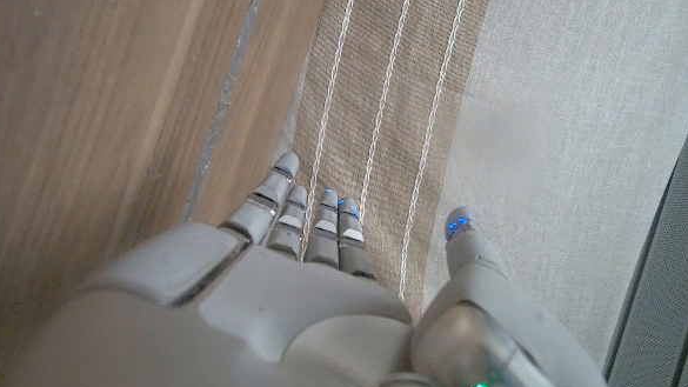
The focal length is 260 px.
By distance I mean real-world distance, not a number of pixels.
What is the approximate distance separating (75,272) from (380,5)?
57.8cm

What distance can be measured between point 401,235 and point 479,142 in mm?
237

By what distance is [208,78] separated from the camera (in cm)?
21.9

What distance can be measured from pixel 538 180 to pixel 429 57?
32.7cm

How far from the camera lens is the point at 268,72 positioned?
0.35m

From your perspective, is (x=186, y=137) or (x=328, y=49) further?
(x=328, y=49)

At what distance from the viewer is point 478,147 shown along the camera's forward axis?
53.8 cm

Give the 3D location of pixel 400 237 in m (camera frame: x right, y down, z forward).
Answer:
(0.117, 0.084, 0.539)

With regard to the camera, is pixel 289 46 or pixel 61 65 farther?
pixel 289 46

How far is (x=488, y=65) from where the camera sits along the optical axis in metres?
0.53

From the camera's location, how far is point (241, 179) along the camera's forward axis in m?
0.38

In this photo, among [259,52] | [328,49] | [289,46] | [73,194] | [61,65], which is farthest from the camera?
[328,49]

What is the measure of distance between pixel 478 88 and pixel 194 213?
54.3cm

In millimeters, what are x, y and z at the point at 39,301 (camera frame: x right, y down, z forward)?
(-156, 52, 137)

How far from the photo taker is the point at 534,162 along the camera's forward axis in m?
0.55

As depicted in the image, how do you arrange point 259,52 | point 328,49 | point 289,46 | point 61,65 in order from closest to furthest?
point 61,65, point 259,52, point 289,46, point 328,49

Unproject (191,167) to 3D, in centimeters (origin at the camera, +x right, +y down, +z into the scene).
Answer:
(-13.7, -2.1, 23.9)

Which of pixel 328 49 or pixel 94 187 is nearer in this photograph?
pixel 94 187

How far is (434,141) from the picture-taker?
0.53 metres

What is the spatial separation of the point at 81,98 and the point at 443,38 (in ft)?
1.87

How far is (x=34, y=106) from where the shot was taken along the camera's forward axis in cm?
10.8

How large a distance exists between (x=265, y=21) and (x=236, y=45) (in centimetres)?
6.2

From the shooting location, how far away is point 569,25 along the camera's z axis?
1.763ft
